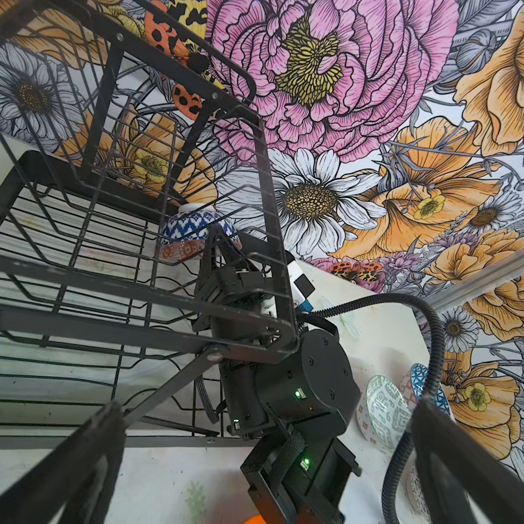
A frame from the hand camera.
required lateral move for the dish rack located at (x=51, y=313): left
camera range to the dish rack: 0.116 m
Camera frame vertical offset sign from the gripper's centerline for the dish rack: up
